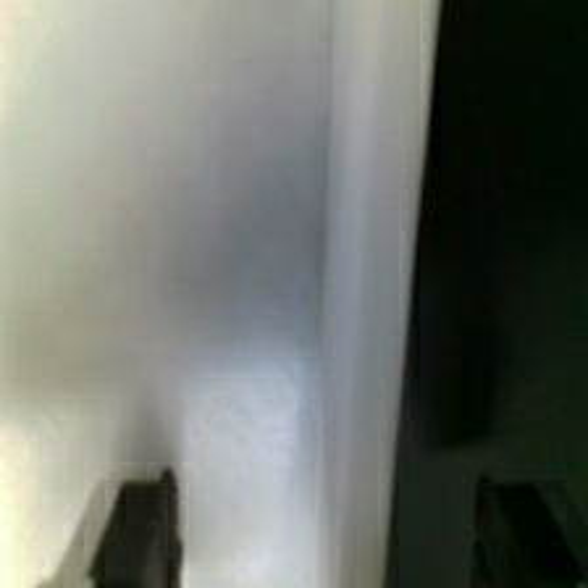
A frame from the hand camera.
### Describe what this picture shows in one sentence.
A blurry close-up shows a pale, whitish surface with a vertical edge beside a very dark area, with dark gripper fingertips at the bottom.

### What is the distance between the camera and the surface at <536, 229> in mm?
From the lens, the surface at <536, 229> is about 94 millimetres away.

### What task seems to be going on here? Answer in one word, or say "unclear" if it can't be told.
Unclear

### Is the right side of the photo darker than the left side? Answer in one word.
Yes

